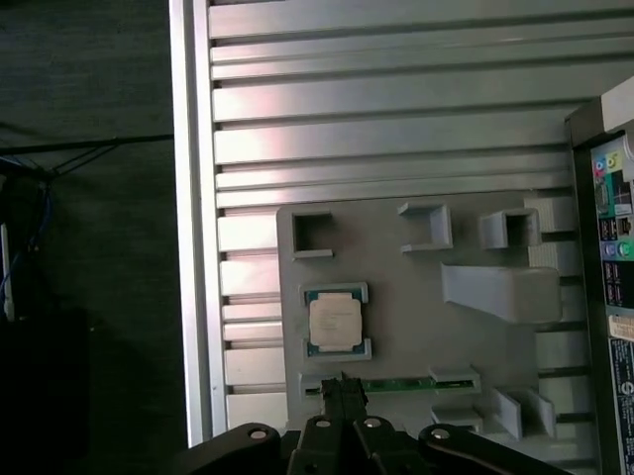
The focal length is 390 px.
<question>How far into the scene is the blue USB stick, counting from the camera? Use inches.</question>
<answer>not found</answer>
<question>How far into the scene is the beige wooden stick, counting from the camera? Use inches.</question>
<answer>not in this picture</answer>
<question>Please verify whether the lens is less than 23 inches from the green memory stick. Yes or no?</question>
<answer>yes</answer>
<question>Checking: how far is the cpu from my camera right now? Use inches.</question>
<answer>12.9 inches</answer>
